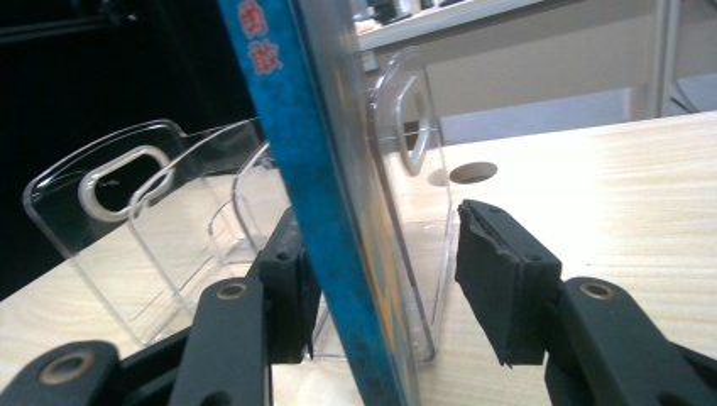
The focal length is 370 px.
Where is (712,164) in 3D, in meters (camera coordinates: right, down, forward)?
(0.270, -0.029, 0.278)

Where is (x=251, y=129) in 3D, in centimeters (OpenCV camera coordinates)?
(-8.9, -6.1, 30.5)

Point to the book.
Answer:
(313,170)

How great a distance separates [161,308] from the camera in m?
0.304

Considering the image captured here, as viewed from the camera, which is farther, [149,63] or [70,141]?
[149,63]

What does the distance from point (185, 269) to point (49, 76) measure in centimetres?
127.0

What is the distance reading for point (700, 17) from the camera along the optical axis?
1126mm

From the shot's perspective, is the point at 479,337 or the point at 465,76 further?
the point at 465,76

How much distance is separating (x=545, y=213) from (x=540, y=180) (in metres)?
0.055

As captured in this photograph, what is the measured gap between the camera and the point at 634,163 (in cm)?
31.1

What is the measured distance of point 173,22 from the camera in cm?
128.9

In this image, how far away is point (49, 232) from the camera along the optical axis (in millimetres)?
239

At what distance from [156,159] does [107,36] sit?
1.280 metres

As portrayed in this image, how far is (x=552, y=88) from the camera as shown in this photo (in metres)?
1.379

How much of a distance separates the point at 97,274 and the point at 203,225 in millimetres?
82

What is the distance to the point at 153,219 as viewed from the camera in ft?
0.756

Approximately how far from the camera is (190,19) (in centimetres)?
132.3

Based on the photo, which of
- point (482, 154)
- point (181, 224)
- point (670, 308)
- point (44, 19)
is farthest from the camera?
point (44, 19)
